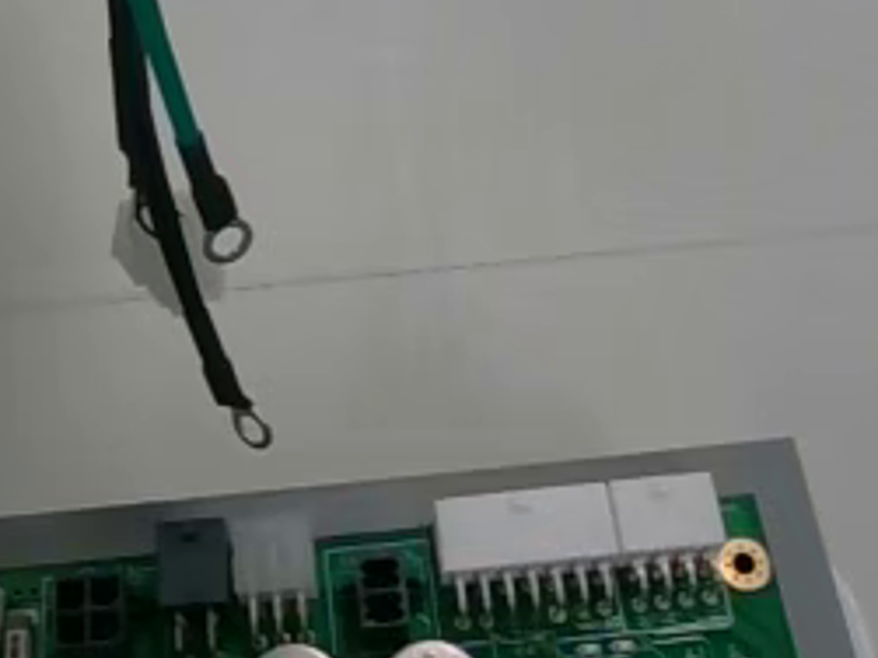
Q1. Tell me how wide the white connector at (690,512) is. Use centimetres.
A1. About 1.3 centimetres.

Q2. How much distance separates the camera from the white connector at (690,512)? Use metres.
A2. The white connector at (690,512) sits about 0.242 metres away.

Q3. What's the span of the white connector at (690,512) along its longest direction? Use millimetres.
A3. around 19 millimetres

